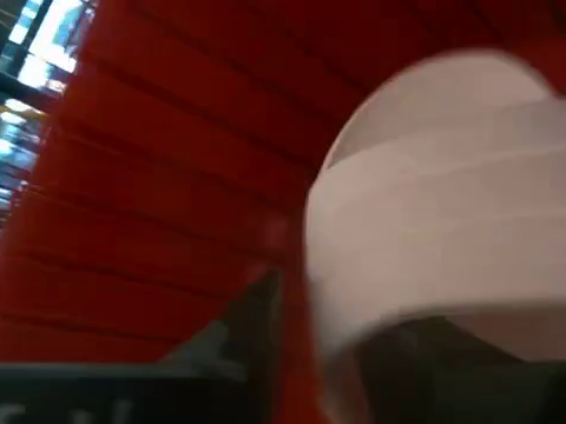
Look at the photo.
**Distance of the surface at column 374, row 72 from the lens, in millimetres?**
246

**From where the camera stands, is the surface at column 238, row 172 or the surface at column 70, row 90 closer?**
surface at column 70, row 90

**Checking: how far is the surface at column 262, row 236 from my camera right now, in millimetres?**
244

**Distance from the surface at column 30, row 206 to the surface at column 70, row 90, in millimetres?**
59

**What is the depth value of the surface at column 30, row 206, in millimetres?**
181

